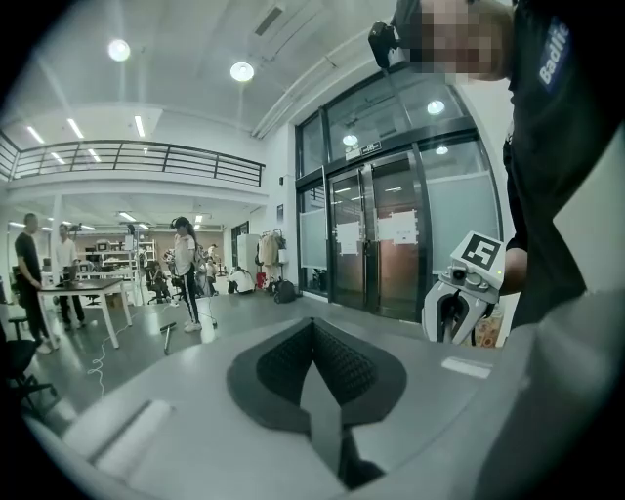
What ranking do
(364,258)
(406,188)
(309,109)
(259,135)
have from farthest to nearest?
(259,135), (309,109), (364,258), (406,188)

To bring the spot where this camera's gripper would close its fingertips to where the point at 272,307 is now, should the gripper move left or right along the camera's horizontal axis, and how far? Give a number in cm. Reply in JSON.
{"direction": "left", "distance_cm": 76.2}

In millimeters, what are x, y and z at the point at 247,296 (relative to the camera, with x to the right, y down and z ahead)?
(-1570, 1232, 3371)

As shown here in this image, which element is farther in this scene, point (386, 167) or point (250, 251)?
point (250, 251)

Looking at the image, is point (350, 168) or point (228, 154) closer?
point (350, 168)

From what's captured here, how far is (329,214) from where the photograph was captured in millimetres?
2845

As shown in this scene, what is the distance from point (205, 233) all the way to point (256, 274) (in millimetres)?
4266

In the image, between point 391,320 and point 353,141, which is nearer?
point 391,320

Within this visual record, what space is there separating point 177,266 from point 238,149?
3.789 meters

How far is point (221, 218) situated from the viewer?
5.603 metres

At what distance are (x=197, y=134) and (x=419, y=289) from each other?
19.551 ft

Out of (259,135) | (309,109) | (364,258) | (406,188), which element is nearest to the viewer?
(406,188)

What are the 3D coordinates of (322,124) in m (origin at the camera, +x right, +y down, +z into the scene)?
(0.267, -2.839, 2.843)

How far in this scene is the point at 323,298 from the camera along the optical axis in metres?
2.996

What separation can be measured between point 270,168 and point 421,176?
12.529ft

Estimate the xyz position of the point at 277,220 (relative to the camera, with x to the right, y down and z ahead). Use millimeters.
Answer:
(-859, -680, 3704)

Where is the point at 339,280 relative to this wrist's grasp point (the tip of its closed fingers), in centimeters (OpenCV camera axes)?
(53.4, 60.8, 266.6)

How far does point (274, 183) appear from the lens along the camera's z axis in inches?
148.58

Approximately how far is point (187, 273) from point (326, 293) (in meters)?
2.522

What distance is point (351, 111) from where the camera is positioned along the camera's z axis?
2454mm

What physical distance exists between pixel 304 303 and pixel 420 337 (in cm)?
211.7

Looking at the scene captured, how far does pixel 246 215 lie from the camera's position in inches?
216.10

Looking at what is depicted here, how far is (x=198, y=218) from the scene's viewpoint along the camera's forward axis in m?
4.369

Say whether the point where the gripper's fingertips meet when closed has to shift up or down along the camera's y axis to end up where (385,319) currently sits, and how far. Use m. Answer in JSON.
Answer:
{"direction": "down", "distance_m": 1.068}

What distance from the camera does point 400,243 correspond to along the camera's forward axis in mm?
1934

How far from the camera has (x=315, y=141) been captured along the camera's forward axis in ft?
10.554

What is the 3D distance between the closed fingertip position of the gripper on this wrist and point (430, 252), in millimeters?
2158
